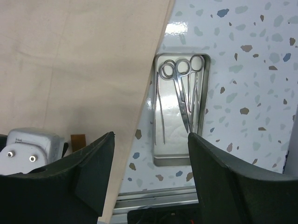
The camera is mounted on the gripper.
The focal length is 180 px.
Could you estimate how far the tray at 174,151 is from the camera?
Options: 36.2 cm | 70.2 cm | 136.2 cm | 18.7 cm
36.2 cm
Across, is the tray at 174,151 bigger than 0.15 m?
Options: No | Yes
No
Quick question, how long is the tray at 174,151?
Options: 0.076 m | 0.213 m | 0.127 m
0.213 m
